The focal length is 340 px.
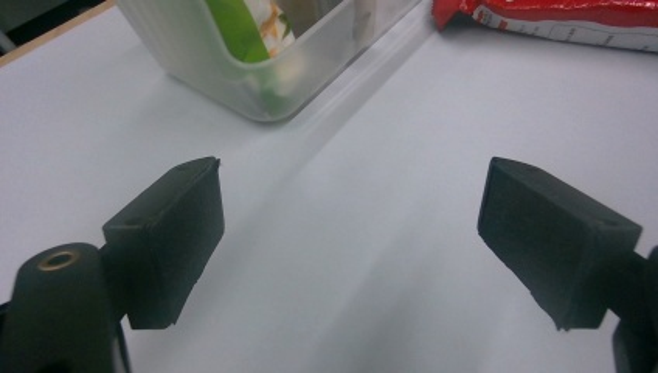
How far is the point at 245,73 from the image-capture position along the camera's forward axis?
0.177 m

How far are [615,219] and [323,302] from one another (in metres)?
0.112

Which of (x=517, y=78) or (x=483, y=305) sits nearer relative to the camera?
(x=483, y=305)

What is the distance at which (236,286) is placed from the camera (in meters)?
0.158

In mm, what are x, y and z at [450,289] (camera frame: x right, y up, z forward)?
(54, -45, 148)

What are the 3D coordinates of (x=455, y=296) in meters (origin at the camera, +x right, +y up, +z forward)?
(0.055, -0.048, 0.146)

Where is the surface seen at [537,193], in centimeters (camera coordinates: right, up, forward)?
(4.9, -0.2, 7.9)

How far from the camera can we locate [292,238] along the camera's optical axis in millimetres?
169

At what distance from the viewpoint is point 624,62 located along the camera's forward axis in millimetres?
220

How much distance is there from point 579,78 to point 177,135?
264 millimetres

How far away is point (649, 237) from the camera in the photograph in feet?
0.503

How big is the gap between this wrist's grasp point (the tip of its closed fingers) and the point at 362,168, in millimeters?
84

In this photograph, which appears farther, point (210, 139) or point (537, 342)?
point (210, 139)

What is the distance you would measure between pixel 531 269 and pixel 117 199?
8.13 inches

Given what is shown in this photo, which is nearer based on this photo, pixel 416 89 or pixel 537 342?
pixel 537 342

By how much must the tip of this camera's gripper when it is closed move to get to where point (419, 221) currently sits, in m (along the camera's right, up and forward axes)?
(0.041, -0.022, 0.061)

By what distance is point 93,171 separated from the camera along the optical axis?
0.685 feet

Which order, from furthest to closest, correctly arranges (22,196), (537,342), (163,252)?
(22,196) > (537,342) > (163,252)

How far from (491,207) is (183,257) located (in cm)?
8.2

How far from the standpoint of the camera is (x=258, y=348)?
5.56 inches

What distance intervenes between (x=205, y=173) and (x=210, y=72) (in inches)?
5.10

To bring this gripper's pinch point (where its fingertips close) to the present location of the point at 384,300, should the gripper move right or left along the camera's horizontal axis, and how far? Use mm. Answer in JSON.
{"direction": "right", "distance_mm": 20}

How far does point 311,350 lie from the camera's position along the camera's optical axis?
0.457 feet

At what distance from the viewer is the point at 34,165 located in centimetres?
21.8

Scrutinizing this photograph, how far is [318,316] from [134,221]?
0.099 m

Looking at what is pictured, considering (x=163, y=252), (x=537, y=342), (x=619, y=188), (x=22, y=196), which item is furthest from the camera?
(x=22, y=196)

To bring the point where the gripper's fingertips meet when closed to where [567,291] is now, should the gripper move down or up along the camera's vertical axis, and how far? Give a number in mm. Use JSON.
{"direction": "down", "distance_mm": 27}
